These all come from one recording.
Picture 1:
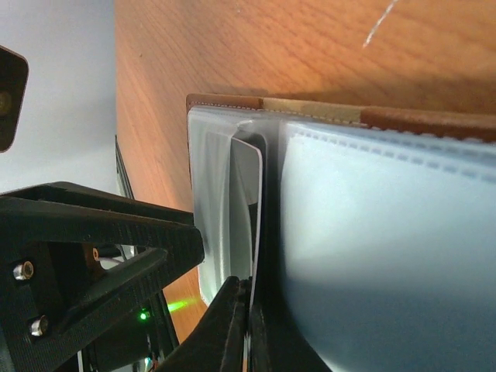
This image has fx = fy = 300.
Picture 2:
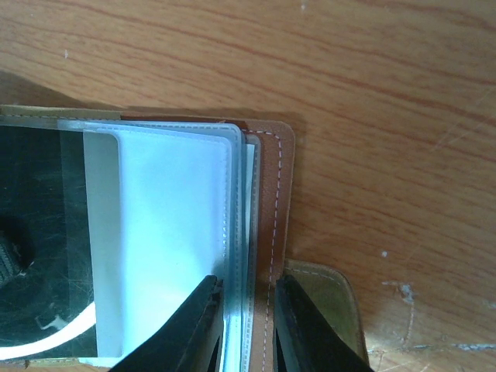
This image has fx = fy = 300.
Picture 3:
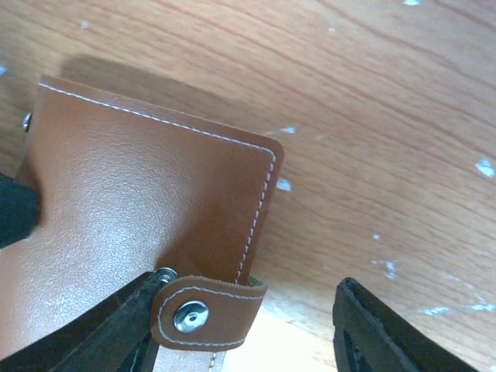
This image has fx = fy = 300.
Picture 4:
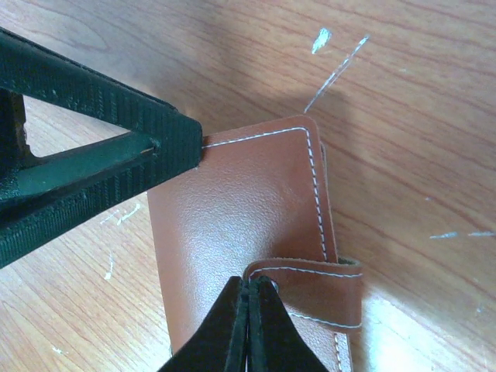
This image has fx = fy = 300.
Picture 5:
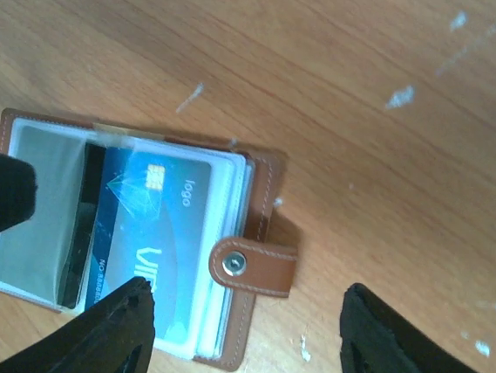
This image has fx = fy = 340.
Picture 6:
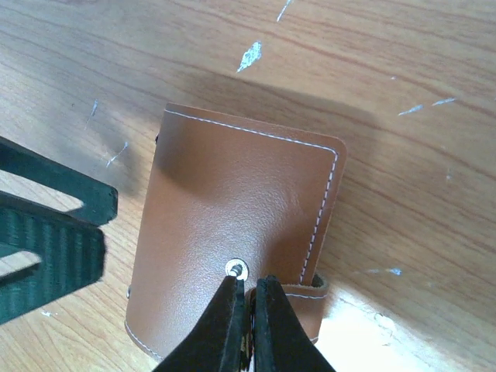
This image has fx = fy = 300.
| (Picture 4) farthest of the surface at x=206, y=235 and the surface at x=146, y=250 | surface at x=146, y=250 |
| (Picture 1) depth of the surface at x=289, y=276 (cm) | 8.5 |
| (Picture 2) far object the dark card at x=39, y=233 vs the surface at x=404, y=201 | dark card at x=39, y=233 |
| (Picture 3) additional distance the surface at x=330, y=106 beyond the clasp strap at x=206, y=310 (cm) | 2.0 |
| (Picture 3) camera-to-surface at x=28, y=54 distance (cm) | 10.1 |
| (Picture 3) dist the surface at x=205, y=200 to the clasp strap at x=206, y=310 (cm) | 3.0 |
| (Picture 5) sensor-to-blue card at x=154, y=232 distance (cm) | 16.0 |
